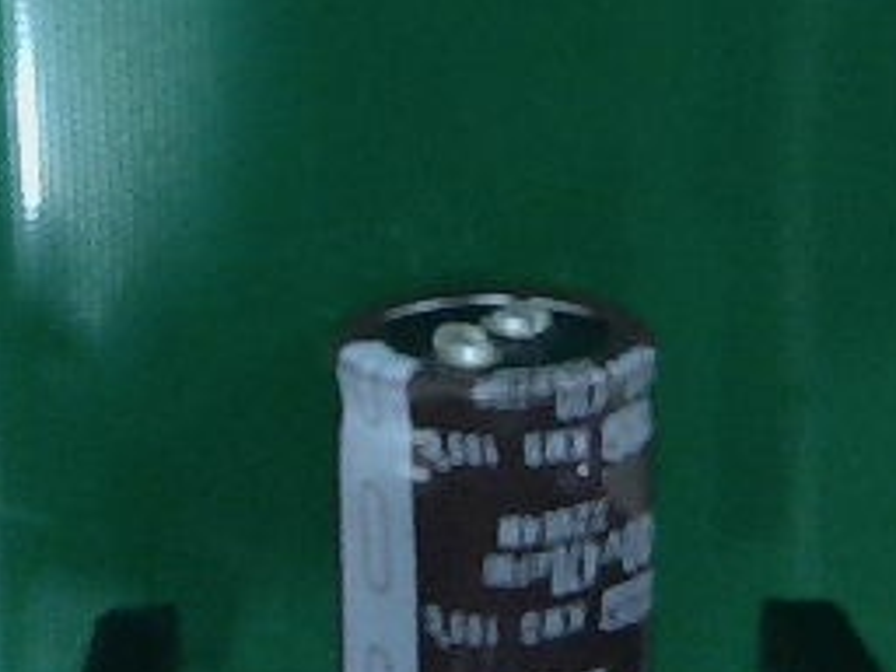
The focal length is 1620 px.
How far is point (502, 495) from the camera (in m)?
0.137
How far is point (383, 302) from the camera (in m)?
0.161
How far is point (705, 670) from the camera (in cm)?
17.9
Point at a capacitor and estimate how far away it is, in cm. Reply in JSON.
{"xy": [495, 446], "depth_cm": 13.7}
